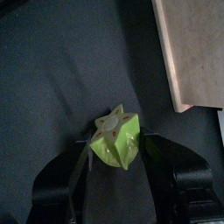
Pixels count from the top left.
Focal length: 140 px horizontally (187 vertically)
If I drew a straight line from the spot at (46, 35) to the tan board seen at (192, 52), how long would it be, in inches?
The direct distance between the spot at (46, 35) and the tan board seen at (192, 52) works out to 6.7 inches.

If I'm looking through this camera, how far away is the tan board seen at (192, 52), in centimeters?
In this image, the depth of the tan board seen at (192, 52) is roughly 15.3 centimeters.

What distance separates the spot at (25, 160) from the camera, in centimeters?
The estimated depth of the spot at (25, 160) from the camera is 16.7 centimeters.

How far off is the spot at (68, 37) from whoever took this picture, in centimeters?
The z-distance from the camera to the spot at (68, 37) is 16.6 centimeters.

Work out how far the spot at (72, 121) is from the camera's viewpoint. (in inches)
The depth of the spot at (72, 121) is 6.9 inches.

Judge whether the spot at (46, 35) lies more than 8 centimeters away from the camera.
Yes.

